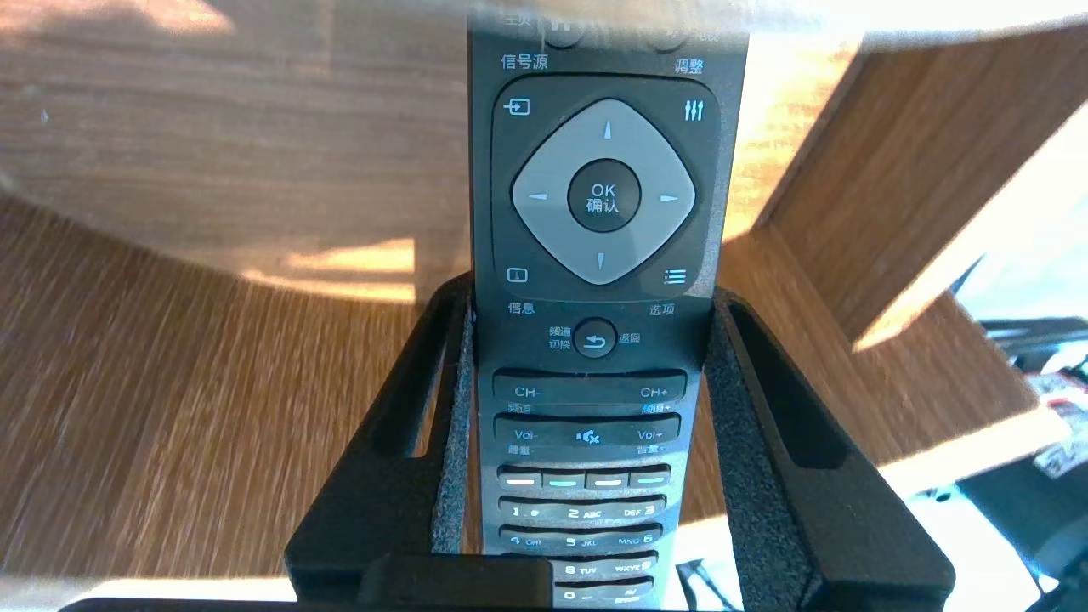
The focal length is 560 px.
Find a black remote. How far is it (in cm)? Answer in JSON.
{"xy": [606, 107], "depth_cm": 9.3}
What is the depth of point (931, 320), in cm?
17.2
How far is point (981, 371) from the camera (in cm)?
15.9
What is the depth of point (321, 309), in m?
0.207
